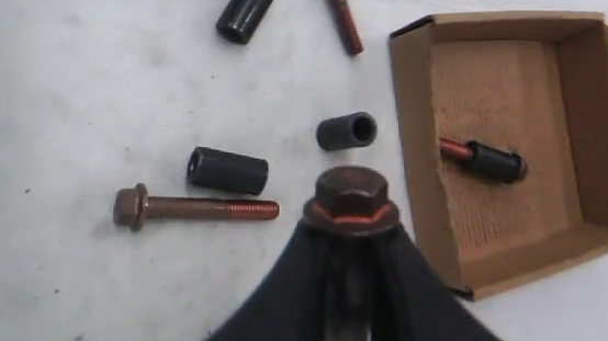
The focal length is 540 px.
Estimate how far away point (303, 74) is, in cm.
28.5
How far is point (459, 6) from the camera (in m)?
0.347
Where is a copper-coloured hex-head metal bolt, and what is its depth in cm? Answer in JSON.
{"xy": [135, 207], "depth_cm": 22.4}
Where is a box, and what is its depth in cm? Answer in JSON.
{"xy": [525, 83], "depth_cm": 36.8}
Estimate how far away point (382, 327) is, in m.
0.096
